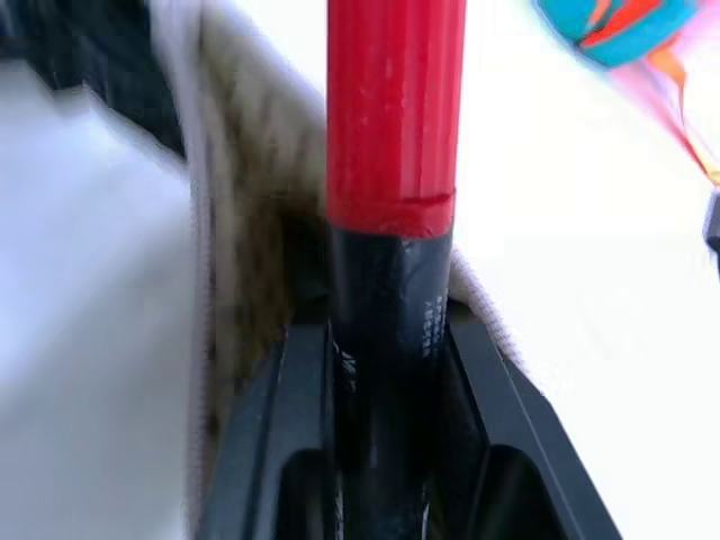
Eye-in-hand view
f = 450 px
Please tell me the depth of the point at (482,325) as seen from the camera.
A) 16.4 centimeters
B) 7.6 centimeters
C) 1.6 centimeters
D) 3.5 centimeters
B)
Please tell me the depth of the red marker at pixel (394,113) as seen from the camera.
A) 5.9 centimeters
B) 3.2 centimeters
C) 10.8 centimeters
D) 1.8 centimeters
A)
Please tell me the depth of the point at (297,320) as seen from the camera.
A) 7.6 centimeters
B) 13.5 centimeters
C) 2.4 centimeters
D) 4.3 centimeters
A)
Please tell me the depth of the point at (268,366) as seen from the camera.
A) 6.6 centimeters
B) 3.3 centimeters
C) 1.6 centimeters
A)
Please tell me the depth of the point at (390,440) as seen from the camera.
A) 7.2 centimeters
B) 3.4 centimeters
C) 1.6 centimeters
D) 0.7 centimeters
A)
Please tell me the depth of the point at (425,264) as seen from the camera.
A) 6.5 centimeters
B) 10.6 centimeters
A)
